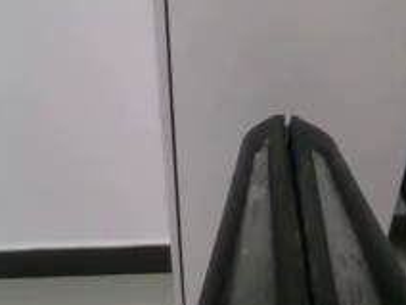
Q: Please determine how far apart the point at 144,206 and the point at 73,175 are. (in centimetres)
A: 12.3 cm.
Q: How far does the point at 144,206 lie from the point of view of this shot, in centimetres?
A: 100.5 cm.
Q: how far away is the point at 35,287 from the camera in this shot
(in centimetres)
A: 107.6 cm.
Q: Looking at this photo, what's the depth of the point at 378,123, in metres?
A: 0.589 m.
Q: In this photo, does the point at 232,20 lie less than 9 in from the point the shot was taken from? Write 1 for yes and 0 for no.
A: 0
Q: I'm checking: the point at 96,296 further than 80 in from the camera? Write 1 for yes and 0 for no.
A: 0
